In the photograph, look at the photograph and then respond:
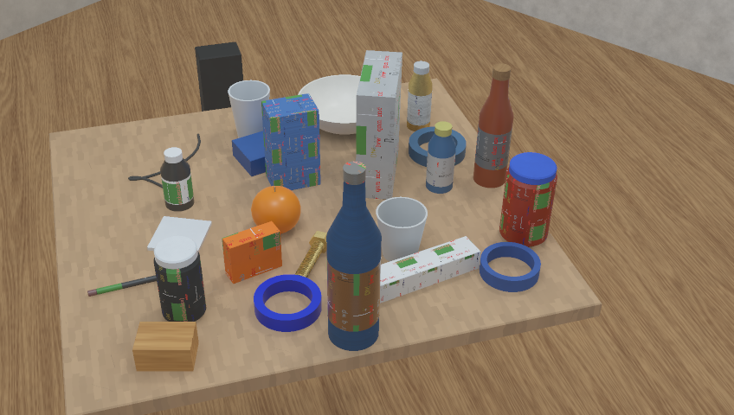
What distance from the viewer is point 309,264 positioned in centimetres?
148.1

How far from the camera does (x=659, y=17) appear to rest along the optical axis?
390.6 centimetres

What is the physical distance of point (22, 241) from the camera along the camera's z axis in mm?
2965

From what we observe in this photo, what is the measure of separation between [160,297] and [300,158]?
391mm

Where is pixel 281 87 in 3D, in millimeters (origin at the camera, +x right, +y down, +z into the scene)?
(-346, -486, 3763)

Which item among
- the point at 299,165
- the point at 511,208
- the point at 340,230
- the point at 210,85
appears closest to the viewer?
the point at 340,230

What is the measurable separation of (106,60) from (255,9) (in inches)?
30.27

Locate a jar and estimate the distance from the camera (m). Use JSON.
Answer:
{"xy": [528, 199], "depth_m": 1.489}

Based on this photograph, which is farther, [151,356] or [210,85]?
[210,85]

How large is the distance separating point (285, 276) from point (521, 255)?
38.9 centimetres

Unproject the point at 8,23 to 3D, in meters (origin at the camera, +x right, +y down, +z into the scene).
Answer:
(-1.568, -0.804, 4.059)

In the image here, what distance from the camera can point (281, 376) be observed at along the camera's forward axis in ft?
4.376

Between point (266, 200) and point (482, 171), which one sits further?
point (482, 171)

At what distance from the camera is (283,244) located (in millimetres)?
1554

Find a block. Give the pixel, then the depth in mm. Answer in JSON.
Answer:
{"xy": [165, 346], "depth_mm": 1304}

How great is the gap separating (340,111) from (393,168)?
30.5 cm

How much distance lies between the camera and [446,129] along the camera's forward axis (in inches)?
63.27

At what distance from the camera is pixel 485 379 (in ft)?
8.284

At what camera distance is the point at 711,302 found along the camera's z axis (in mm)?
2781
